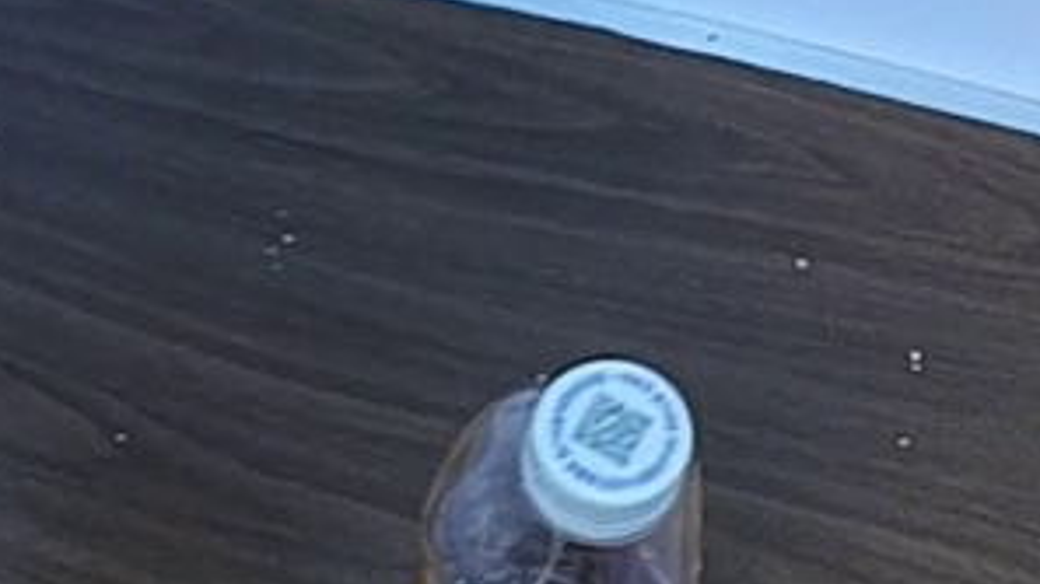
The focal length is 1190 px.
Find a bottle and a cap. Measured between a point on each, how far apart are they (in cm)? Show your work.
Bottle: pixel (562, 508), depth ≈ 20.9 cm
Cap: pixel (607, 431), depth ≈ 20.7 cm
Gap across the image ≈ 1.7 cm
Depth gap = 20.9 − 20.7 = 0.2 cm
Straight-line distance = √(gap across the image² + depth gap²) = √(1.7² + 0.2²) = 1.7 cm
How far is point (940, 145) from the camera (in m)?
0.479
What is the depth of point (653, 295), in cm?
43.6
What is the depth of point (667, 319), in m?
0.429
